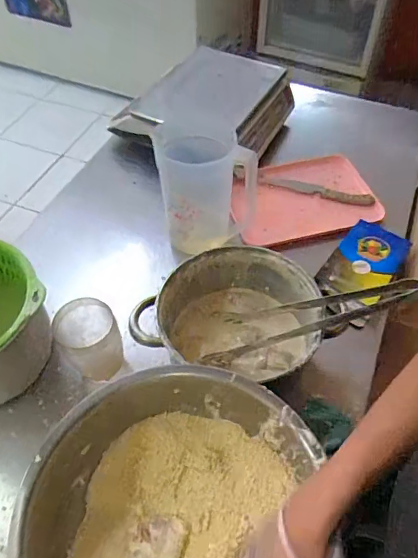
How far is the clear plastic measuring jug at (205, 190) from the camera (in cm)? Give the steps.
Edges: (195, 130), (195, 255)
True size ≈ 21.5 cm
Size in pixels = 255 - 130 = 125 px
Focal length ≈ 440 px
Depth = focal length · true size / size in pixels = 440 · 21.5 / 125 = 75.7 cm
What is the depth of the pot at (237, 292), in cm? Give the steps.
Edges: (129, 315), (326, 315)
True size ≈ 29.2 cm
Size in pixels = 326 - 129 = 197 px
Depth = focal length · true size / size in pixels = 440 · 29.2 / 197 = 65.2 cm
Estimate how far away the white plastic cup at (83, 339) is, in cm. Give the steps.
Edges: (90, 297), (90, 379)
True size ≈ 12.1 cm
Size in pixels = 379 - 297 = 82 px
Depth = focal length · true size / size in pixels = 440 · 12.1 / 82 = 64.9 cm
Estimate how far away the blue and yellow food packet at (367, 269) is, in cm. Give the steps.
Edges: (390, 231), (329, 313)
True size ≈ 18.3 cm
Size in pixels = √((390 - 329)² + (313 - 231)²) = 102 px
Depth = focal length · true size / size in pixels = 440 · 18.3 / 102 = 78.9 cm
